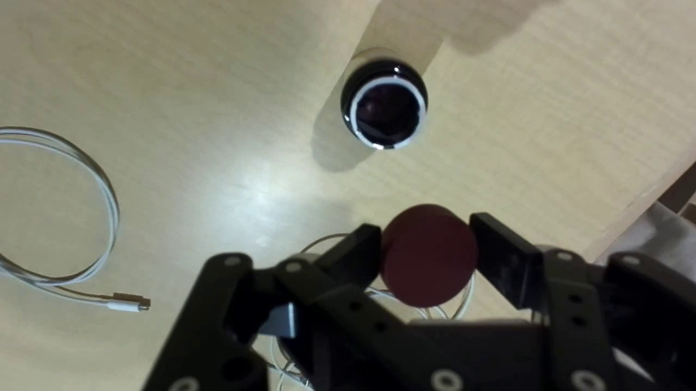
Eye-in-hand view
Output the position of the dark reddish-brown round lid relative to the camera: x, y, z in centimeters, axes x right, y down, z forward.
(3.0, 2.4, 15.6)
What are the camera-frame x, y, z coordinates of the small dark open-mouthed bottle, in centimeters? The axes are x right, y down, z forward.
(1.7, -4.5, 19.6)
